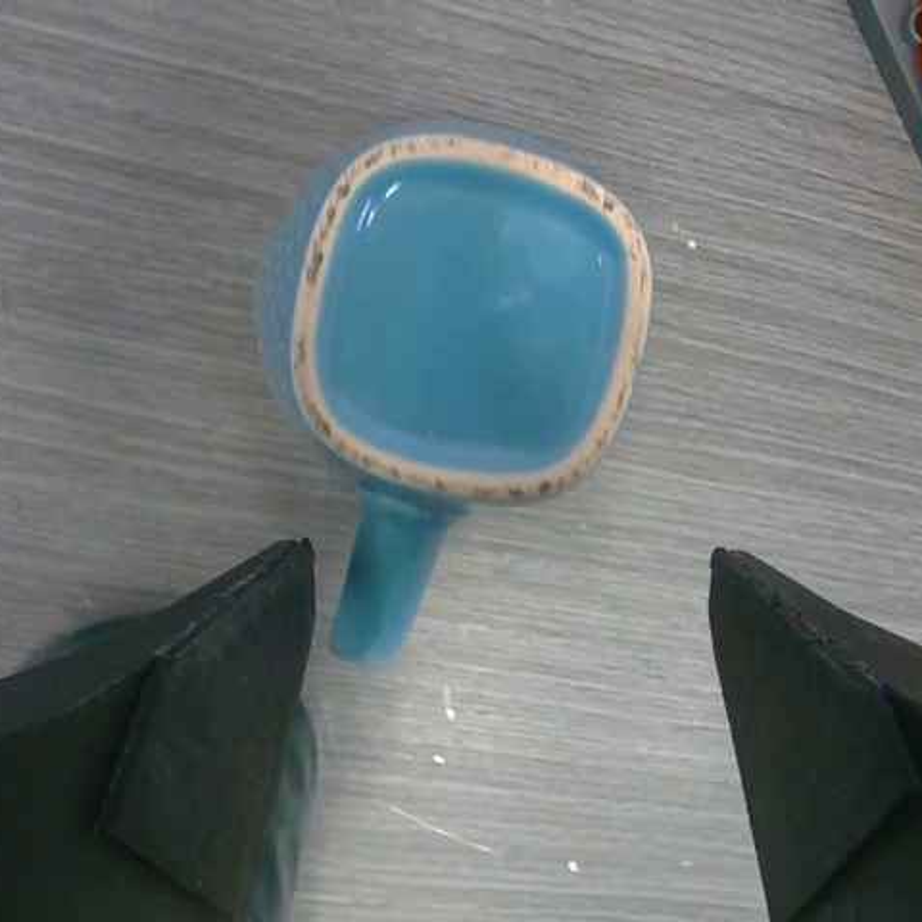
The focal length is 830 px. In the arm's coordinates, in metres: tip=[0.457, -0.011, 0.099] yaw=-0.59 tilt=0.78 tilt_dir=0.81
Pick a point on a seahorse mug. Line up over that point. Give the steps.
Seahorse mug: pixel (454, 292)
Spot straight below the gripper: (466, 500)
Error right in the picture ≈ -0.013 m
Error up in the picture ≈ 0.046 m
Picture right, in the arm's axes = (cos(yaw), sin(yaw)) = (cos(-0.59), sin(-0.59)) = (0.831, -0.556)
Picture up, in the arm's axes = (-sin(yaw), cos(yaw)) = (0.556, 0.831)
Move = error right · picture right + error up · picture up = -0.013 · (0.831, -0.556) + 0.046 · (0.556, 0.831) = (0.015, 0.045) m
Goal = tip + move = (0.457, -0.011) + (0.015, 0.045) = (0.472, 0.034) m
Length of the move = √(0.015² + 0.045²) = 0.047 m
Lined up to begin with (within 0.02 m)? 0.047 ≥ 0.02, so no
